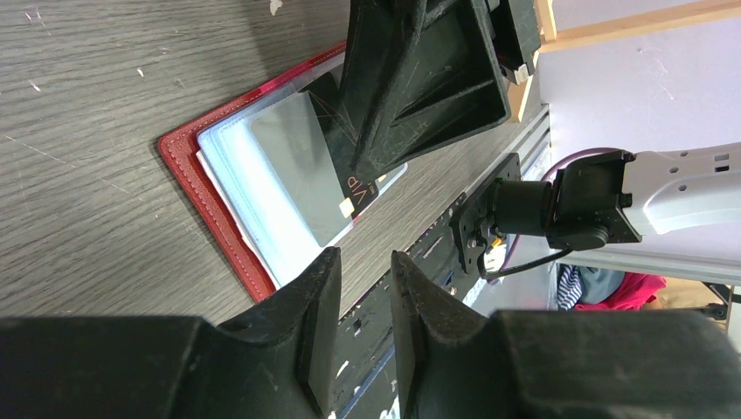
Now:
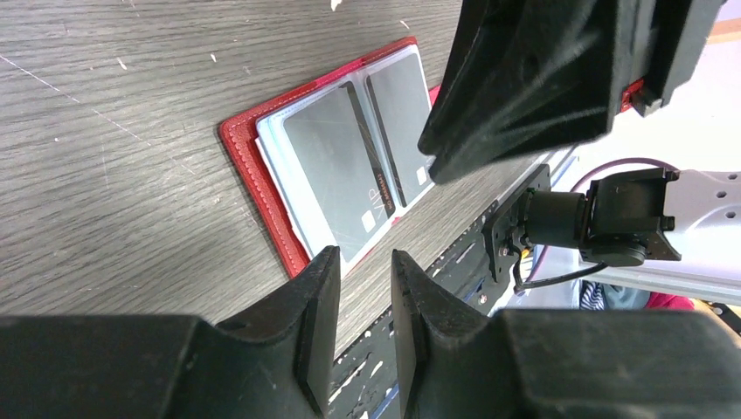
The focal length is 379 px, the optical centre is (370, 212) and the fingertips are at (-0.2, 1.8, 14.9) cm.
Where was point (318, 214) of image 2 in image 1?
[270, 223]
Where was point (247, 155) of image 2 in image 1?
[189, 169]
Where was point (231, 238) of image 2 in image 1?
[174, 254]
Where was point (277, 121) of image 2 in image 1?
[220, 132]
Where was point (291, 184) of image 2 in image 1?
[239, 195]
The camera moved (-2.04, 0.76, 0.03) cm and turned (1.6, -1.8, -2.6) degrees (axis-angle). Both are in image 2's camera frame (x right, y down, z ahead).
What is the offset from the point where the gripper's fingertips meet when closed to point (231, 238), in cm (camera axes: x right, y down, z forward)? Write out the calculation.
Same point in image 1: (174, 254)
Lens distortion: small
With the camera's turn undone = (174, 254) rotated by (-1.6, 1.8, 2.6) degrees = (186, 255)
Parallax in x = 186 - 231 = -45 px
Pixels from centre = 186 - 370 = -184 px
Depth = (focal length * move right - pixels from centre * move ahead) / parallax = (379 * (-2.04) - (-184) * 0.03) / (-45) = (-773.16 - (-5.52)) / (-45) = -767.64 / (-45) = 17.1 cm
Right of the camera = (x - centre x) * depth / focal length = (231 - 370) * 17.1 / 379 = -6.3 cm
Down from the camera = (y - centre y) * depth / focal length = (238 - 212) * 17.1 / 379 = 1.2 cm
Offset = (right, down, depth) - fingertips = (-6.3, 1.2, 17.1) - (-0.2, 1.8, 14.9) = (-6.1, -0.6, 2.2) cm
Between the fingers? no
